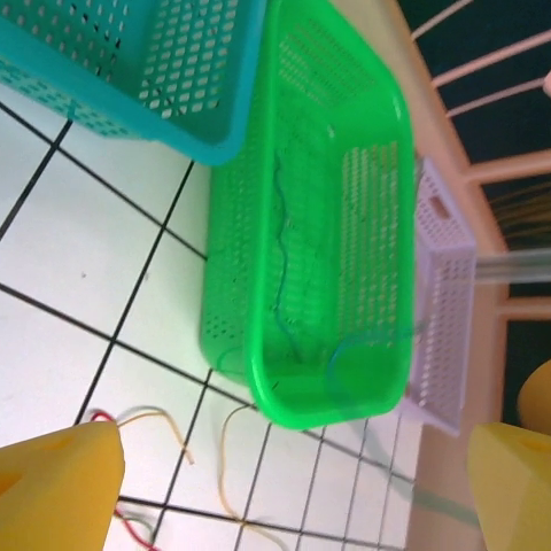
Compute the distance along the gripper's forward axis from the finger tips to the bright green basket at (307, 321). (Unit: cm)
Around 37.2 centimetres forward.
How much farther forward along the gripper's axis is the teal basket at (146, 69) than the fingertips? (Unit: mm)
About 311 millimetres along the axis.
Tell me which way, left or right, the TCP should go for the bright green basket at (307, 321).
right
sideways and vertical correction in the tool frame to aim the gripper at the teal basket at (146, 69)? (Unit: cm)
To line the gripper up with the teal basket at (146, 69) in its own frame, it should move 11.2 centimetres to the left and 6.2 centimetres up.
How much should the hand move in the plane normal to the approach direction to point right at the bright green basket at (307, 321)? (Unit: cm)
You'd move 1.8 centimetres to the right and 20.2 centimetres down.
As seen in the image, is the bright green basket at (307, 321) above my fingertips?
Yes.
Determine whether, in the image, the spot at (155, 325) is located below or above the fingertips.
The spot at (155, 325) appears above the fingertips in the image.
